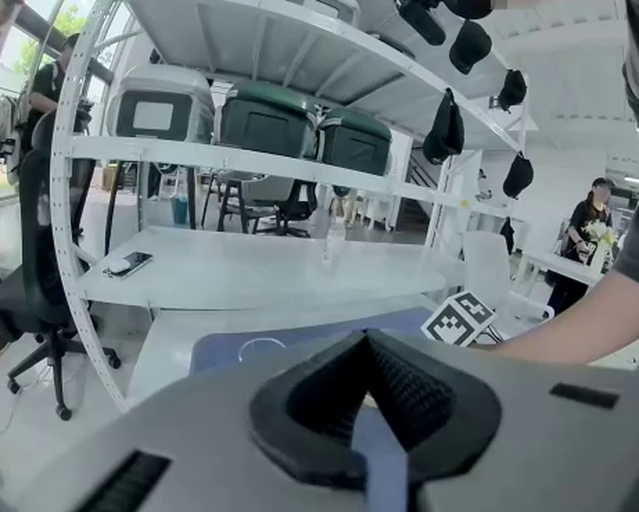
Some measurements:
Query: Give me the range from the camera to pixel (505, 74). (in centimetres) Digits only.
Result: 60.7
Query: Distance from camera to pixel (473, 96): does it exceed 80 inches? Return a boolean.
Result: false
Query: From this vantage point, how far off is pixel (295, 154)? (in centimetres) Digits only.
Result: 60.8
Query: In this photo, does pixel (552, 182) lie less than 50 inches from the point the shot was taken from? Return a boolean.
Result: false
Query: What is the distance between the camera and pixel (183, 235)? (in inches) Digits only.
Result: 36.4
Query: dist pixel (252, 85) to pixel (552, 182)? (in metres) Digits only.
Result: 5.138
